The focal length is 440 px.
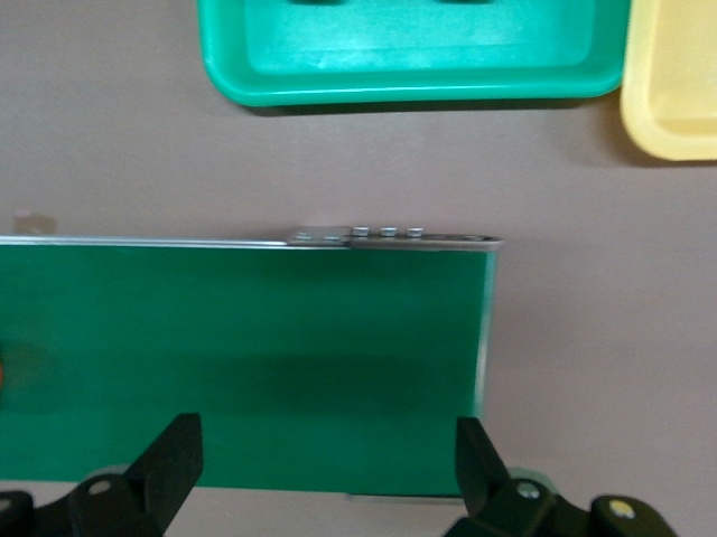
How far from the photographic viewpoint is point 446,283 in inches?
9.10

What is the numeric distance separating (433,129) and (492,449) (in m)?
0.209

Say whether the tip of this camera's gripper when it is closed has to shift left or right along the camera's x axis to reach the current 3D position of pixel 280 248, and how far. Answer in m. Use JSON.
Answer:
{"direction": "left", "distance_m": 0.031}

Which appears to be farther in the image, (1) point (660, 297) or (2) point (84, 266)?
(1) point (660, 297)

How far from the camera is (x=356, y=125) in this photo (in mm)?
278

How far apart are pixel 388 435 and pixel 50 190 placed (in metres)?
0.278

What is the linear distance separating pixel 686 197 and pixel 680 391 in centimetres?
14.1

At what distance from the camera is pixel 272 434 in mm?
251

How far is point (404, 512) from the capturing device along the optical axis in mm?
346

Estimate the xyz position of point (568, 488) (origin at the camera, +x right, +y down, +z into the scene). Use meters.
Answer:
(0.161, 0.170, 0.334)

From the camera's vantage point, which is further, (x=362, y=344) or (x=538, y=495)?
(x=362, y=344)

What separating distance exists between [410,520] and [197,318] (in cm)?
24.5

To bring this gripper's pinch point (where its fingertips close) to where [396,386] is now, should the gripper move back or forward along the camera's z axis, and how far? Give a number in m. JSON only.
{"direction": "forward", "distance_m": 0.081}

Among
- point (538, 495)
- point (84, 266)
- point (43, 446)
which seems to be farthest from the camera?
point (43, 446)

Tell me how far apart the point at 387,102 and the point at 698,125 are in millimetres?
191

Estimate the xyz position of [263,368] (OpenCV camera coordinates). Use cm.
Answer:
(-5.5, 5.5, 24.3)

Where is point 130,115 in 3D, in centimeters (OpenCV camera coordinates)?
(-15.2, -10.2, 28.2)

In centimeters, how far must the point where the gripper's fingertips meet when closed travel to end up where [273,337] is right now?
8.7

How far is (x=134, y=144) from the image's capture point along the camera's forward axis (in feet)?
0.940

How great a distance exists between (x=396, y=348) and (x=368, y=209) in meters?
0.099

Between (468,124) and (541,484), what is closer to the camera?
(541,484)

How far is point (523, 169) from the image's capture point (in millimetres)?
281

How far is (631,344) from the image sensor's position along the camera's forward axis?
306mm

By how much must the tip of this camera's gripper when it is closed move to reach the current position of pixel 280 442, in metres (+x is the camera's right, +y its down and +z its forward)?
(-0.036, 0.041, 0.088)

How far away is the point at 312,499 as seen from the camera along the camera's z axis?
1.138 ft

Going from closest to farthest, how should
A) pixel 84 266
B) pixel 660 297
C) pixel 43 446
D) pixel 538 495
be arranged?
pixel 538 495 < pixel 84 266 < pixel 43 446 < pixel 660 297

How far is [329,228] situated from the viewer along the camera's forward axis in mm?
292
